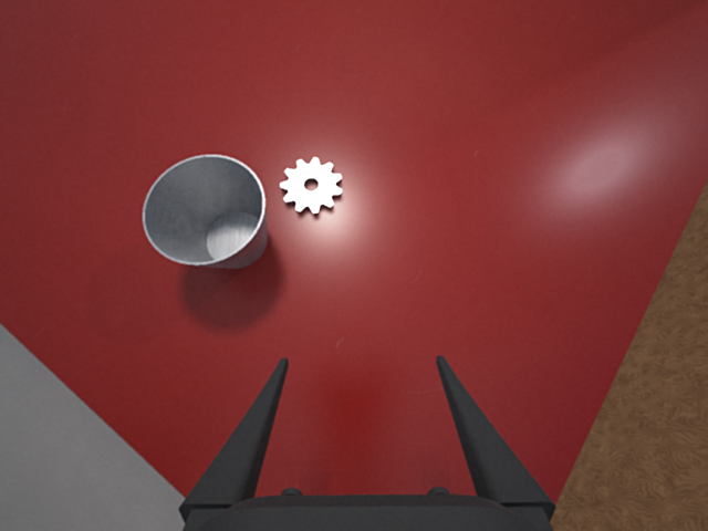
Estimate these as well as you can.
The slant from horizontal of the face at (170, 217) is 77°.
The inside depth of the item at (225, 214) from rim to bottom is 2.3 inches.
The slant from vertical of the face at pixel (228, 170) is 12°.
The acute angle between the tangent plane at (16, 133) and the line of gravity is 90°.
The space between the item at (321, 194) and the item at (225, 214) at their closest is 0.9 inches.
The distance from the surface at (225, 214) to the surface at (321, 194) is 3.3 inches.
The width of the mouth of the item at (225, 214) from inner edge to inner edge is 3.0 inches.
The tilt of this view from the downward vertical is 16°.
